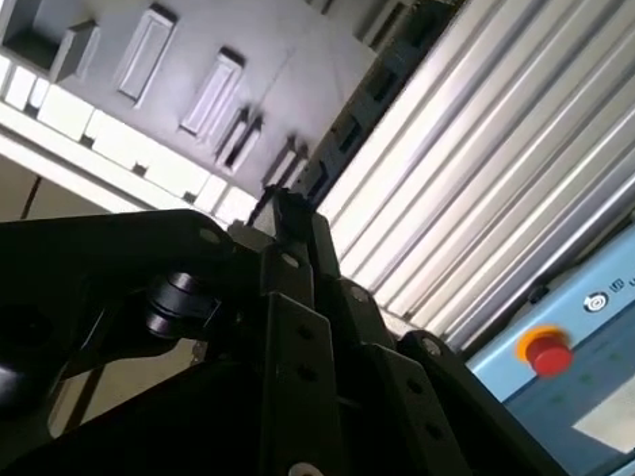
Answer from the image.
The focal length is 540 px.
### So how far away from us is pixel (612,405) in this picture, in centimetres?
roughly 45.7 cm

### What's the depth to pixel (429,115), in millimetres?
roughly 364 mm

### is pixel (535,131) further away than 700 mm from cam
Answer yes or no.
no

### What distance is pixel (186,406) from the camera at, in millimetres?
roughly 75 mm

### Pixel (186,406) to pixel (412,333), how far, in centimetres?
roughly 5.7 cm

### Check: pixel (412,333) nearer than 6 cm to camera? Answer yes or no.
no

